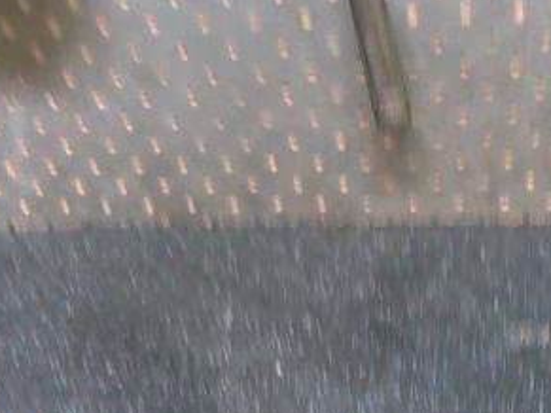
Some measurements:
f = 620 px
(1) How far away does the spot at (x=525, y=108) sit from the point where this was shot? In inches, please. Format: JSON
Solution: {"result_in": 11.7}
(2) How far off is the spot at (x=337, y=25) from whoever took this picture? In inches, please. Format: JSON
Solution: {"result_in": 11.7}
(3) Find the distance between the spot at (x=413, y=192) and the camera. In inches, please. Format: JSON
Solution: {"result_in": 12.2}
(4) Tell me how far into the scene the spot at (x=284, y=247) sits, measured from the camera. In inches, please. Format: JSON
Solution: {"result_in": 11.8}
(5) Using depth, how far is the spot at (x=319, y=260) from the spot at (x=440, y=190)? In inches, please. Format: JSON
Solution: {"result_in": 2.8}
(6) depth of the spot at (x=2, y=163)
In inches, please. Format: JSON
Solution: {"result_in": 14.3}
